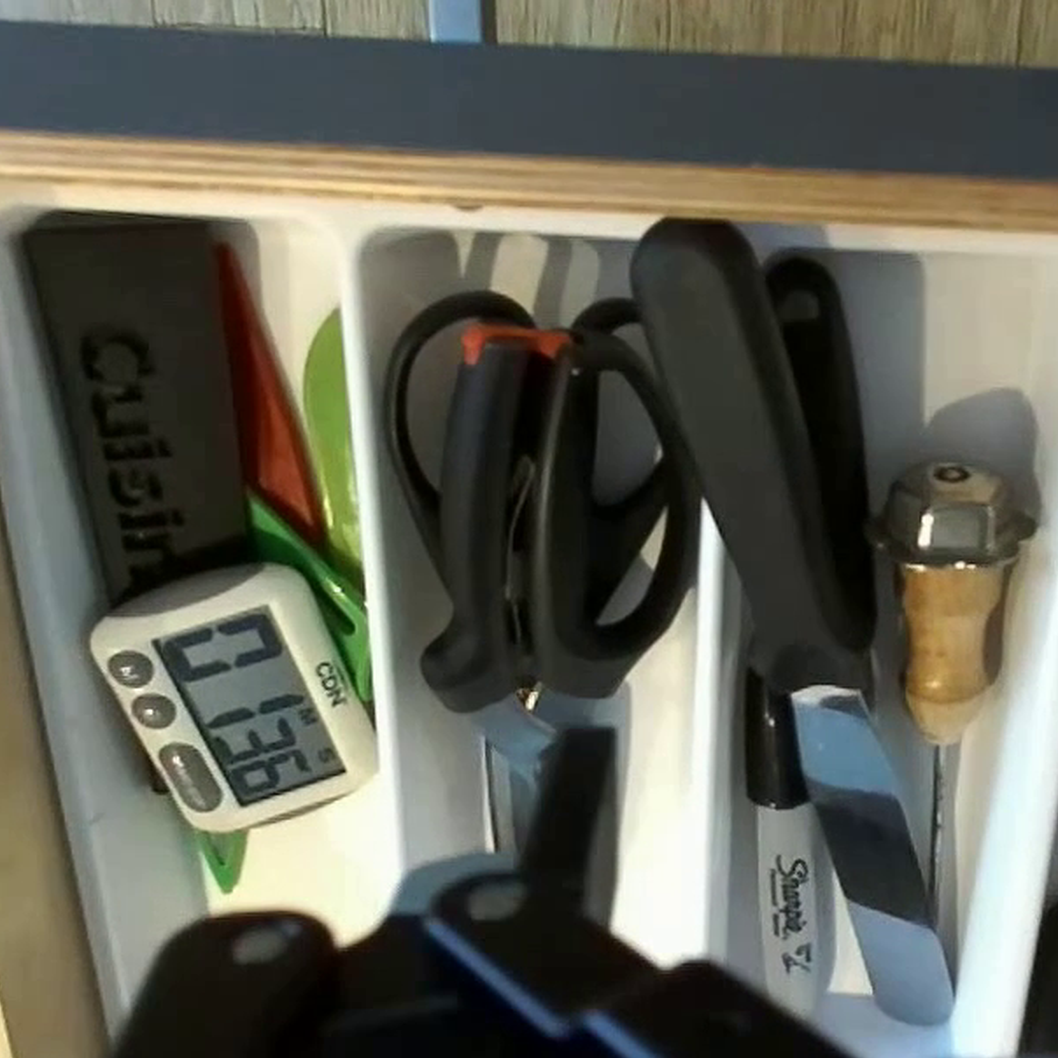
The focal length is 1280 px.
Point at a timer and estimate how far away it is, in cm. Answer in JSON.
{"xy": [237, 691], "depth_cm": 37.7}
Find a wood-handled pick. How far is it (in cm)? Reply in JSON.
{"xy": [953, 615], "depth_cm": 35.0}
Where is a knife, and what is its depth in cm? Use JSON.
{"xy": [719, 440], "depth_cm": 30.2}
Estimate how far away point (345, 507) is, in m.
0.371
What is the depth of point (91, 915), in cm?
39.5
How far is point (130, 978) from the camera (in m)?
0.409
